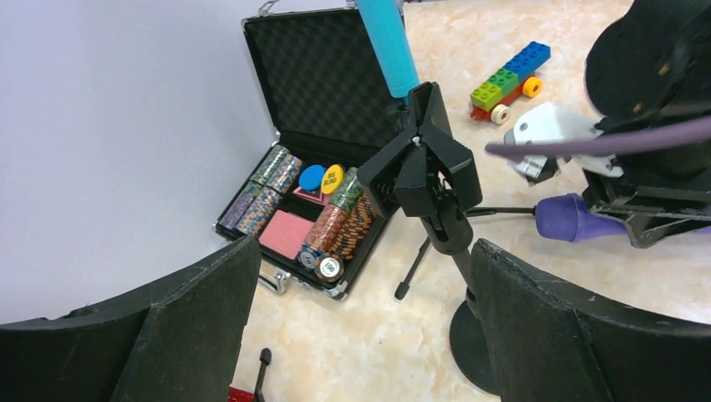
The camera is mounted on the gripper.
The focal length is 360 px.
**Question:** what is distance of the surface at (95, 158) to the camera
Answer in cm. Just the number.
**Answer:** 49.3

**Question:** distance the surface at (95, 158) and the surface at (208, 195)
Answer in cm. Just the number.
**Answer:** 18.0

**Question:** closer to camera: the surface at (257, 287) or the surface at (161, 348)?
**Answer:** surface at (161, 348)

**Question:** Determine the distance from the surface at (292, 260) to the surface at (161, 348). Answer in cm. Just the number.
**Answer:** 46.1

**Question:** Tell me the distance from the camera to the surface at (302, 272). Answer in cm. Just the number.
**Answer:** 49.5

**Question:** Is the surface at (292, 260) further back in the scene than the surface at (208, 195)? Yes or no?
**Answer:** no

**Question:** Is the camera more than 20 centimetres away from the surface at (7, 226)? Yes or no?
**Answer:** yes

